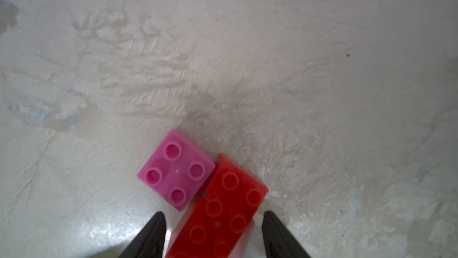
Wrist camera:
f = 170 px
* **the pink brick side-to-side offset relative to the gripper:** left: 0.8in
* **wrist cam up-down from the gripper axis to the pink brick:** up: 1.0in
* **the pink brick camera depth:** 3.7in
